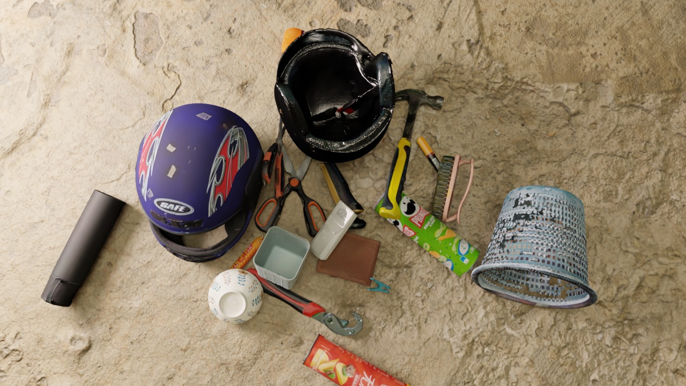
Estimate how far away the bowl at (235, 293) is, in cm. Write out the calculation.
Opposite edges: (207, 296), (262, 296)
Physical size parallel to the image plane ~ 11.2 cm
Size in pixels = 262 - 207 = 55 px
Focal length ~ 490 px
Distance = focal length * physical size / size in pixels = 490 * 11.2 / 55 = 99.8 cm
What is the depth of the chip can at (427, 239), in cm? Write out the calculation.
Opposite edges: (399, 202), (475, 261)
Physical size parallel to the image plane ~ 20.3 cm
Size in pixels = sqrt((475 - 399)**2 + (261 - 202)**2) = 96 px
Distance = focal length * physical size / size in pixels = 490 * 20.3 / 96 = 103.6 cm
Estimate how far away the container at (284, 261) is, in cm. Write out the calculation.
Opposite edges: (291, 232), (268, 281)
Physical size parallel to the image plane ~ 10.9 cm
Size in pixels = sqrt((291 - 268)**2 + (281 - 232)**2) = 54 px
Distance = focal length * physical size / size in pixels = 490 * 10.9 / 54 = 98.9 cm
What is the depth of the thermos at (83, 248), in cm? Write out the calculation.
Opposite edges: (110, 195), (53, 304)
Physical size parallel to the image plane ~ 25.6 cm
Size in pixels = sqrt((110 - 53)**2 + (304 - 195)**2) = 123 px
Distance = focal length * physical size / size in pixels = 490 * 25.6 / 123 = 102.0 cm
